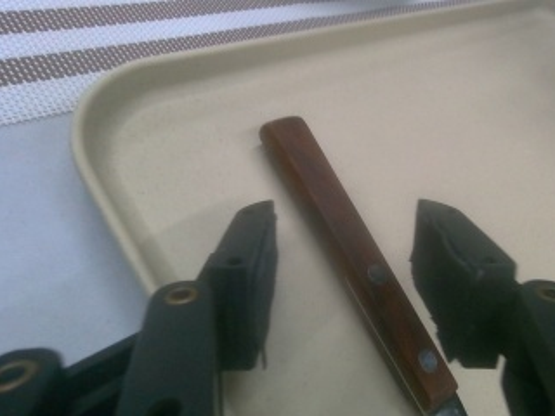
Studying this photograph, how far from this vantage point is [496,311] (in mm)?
69

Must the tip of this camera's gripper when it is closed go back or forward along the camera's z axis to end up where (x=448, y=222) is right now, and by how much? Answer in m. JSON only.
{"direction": "back", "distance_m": 0.027}

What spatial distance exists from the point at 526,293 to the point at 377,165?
0.293ft

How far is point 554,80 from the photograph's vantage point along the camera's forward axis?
0.233 metres

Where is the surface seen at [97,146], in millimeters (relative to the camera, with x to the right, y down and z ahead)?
(-52, -18, 113)

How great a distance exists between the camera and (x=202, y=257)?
10.8 centimetres

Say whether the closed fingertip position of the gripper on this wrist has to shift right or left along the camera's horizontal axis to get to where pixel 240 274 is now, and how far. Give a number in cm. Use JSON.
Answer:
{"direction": "left", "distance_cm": 2.6}

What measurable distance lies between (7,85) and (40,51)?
0.061ft

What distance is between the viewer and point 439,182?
0.500ft

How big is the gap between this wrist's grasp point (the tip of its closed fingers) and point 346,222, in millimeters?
6

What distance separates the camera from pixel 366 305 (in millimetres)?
108

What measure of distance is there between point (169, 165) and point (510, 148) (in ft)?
0.535

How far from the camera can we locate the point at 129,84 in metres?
0.123

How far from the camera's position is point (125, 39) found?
0.146 metres

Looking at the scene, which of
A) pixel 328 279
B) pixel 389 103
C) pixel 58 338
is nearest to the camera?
pixel 58 338

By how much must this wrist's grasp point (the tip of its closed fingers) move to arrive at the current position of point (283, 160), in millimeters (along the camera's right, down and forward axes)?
(-17, -23, 12)

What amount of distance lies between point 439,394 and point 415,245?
4.2 centimetres

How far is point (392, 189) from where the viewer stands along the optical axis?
0.468 ft

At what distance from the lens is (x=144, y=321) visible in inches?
2.47

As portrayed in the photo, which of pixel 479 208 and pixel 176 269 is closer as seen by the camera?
pixel 176 269

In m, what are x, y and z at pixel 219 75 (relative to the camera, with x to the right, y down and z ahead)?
(-0.021, -0.050, 0.143)

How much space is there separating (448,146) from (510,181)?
0.034m

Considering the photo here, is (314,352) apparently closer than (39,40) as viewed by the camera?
Yes

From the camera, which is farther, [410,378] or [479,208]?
[479,208]

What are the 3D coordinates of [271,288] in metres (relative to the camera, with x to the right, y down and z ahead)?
(-0.001, 0.020, 0.096)

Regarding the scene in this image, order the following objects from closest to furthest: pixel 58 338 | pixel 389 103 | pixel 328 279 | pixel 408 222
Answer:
pixel 58 338 < pixel 328 279 < pixel 408 222 < pixel 389 103

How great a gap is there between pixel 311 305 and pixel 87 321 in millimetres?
58
